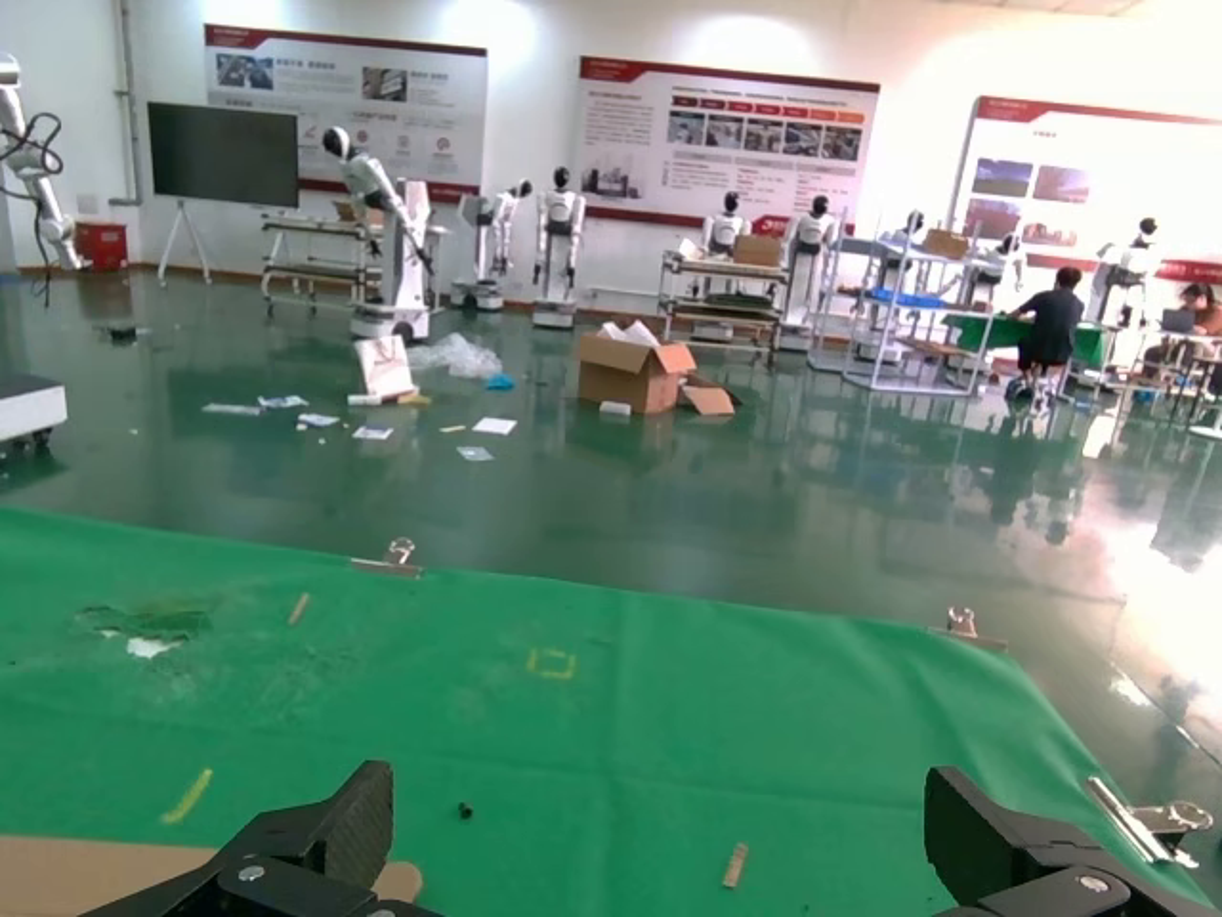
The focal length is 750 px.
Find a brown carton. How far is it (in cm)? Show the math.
Location: (621, 371)
Opposite edges: (580, 369), (678, 381)
Size in the image = √((678 - 580)² + (381 - 369)²) = 99 px
True size ≈ 57.2 cm
Depth = focal length · true size / size in the image = 750 · 57.2 / 99 = 433.3 cm
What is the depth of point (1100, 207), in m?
6.433
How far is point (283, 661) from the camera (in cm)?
59.7
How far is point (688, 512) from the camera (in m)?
3.159
